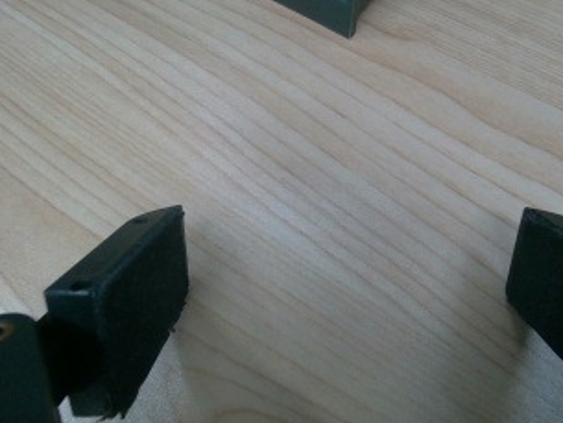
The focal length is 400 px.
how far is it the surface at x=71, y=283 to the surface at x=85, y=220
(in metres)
Somewhere around 0.058 metres.
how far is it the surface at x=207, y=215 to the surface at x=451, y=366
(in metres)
Somewhere around 0.074 metres.
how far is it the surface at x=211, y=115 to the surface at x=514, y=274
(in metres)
Somewhere around 0.097 metres.
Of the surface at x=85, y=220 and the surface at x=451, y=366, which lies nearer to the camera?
Looks like the surface at x=451, y=366.
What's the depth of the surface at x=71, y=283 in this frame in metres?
Depth: 0.062 metres.
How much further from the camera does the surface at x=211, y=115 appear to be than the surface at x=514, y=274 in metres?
My estimate is 0.043 metres.
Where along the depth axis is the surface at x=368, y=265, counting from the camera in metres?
I'd say 0.104 metres.
